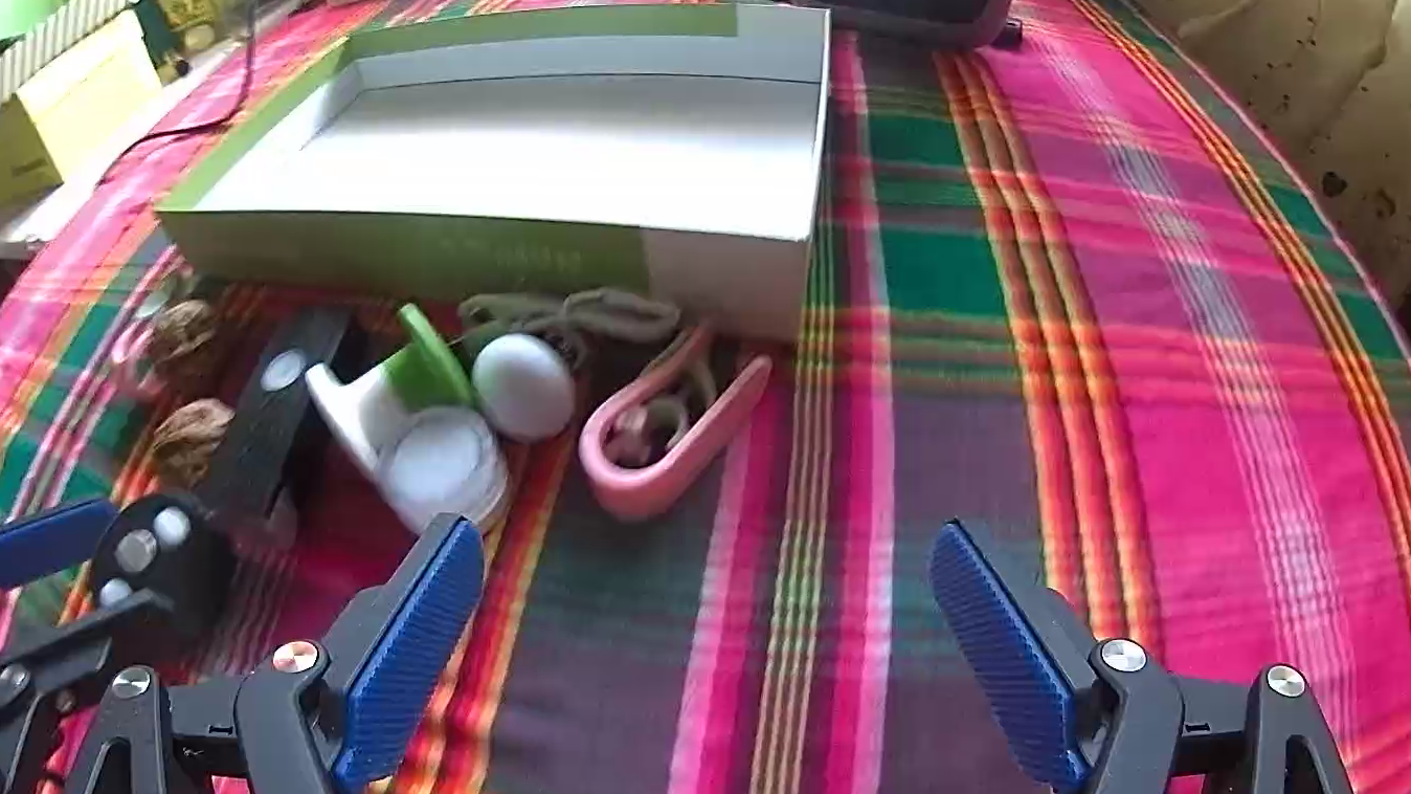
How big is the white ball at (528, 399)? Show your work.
Actual size ≈ 2.5 cm
Opposite edges: (505, 336), (543, 438)
Size in pixels = √((543 − 505)² + (438 − 336)²) = 109 px
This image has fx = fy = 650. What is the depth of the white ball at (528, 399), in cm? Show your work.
Depth = focal length × actual size ÷ size in pixels = 650 × 2.5 ÷ 109 = 14.9 cm
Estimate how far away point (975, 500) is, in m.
0.135
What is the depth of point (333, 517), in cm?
13.8
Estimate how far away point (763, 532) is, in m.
0.134
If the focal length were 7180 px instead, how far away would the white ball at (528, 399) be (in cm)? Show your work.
Depth = focal length × actual size ÷ size in pixels = 7180 × 2.5 ÷ 109 = 164.7 cm
